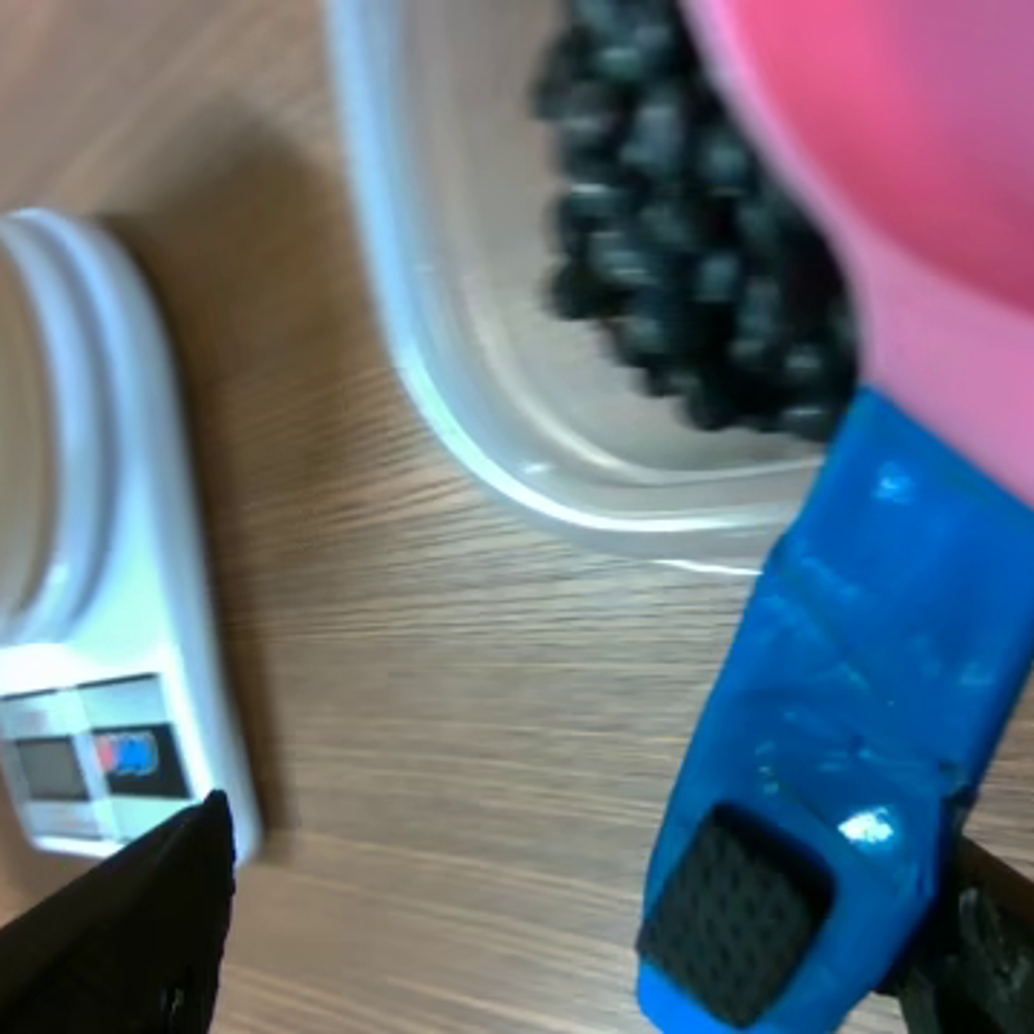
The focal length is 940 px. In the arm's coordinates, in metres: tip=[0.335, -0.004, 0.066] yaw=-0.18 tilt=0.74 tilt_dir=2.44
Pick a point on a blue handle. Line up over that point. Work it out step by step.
Blue handle: at (911, 584)
Spot straight below the gripper: (857, 693)
Offset right in the image ≈ 0.034 m
Offset up in the image ≈ 0.032 m
Image right, in the arm's axes = (cos(yaw), sin(yaw)) = (cos(-0.18), sin(-0.18)) = (0.984, -0.179)
Image up, in the arm's axes = (-sin(yaw), cos(yaw)) = (0.179, 0.984)
Move = offset right × image right + offset up × image up = 0.034 × (0.984, -0.179) + 0.032 × (0.179, 0.984) = (0.039, 0.025) m
Goal = tip + move = (0.335, -0.004) + (0.039, 0.025) = (0.374, 0.021) m
Distance to move = √(0.039² + 0.025²) = 0.046 m
Lined up before moving (within 0.02 m)? 0.046 ≥ 0.02, so no
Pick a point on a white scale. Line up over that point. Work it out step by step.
White scale: at (107, 713)
Spot straight below the gripper: (857, 693)
Offset right in the image ≈ -0.235 m
Offset up in the image ≈ -0.046 m
Image right, in the arm's axes = (cos(yaw), sin(yaw)) = (cos(-0.18), sin(-0.18)) = (0.984, -0.179)
Image up, in the arm's axes = (-sin(yaw), cos(yaw)) = (0.179, 0.984)
Move = offset right × image right + offset up × image up = -0.235 × (0.984, -0.179) + (-0.046) × (0.179, 0.984) = (-0.239, -0.003) m
Goal = tip + move = (0.335, -0.004) + (-0.239, -0.003) = (0.096, -0.007) m
Distance to move = √((-0.239)² + (-0.003)²) = 0.239 m
Lined up before moving (within 0.02 m)? 0.239 ≥ 0.02, so no
